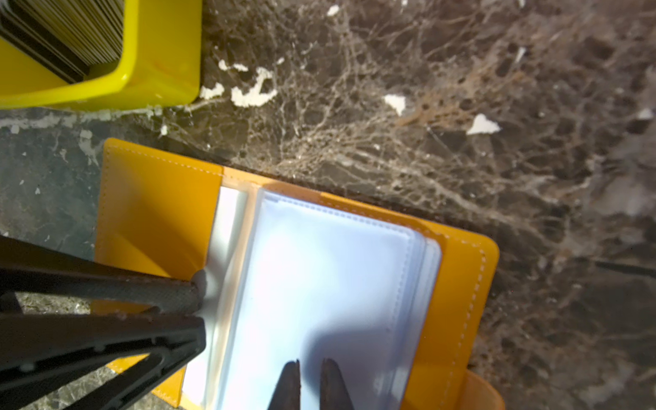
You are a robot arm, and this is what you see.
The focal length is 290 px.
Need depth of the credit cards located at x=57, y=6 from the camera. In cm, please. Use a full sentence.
In this image, the depth of the credit cards located at x=57, y=6 is roughly 9.5 centimeters.
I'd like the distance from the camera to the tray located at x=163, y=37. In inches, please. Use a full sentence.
The range from the camera to the tray located at x=163, y=37 is 3.8 inches.
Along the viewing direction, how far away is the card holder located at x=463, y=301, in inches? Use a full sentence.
In this image, the depth of the card holder located at x=463, y=301 is roughly 3.6 inches.
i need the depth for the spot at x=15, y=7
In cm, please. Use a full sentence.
The estimated depth of the spot at x=15, y=7 from the camera is 9.2 centimeters.
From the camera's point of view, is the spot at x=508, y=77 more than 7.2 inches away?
no
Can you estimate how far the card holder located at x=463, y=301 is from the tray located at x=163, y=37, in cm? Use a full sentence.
The vector from the tray located at x=163, y=37 to the card holder located at x=463, y=301 has a length of 12.9 centimeters.
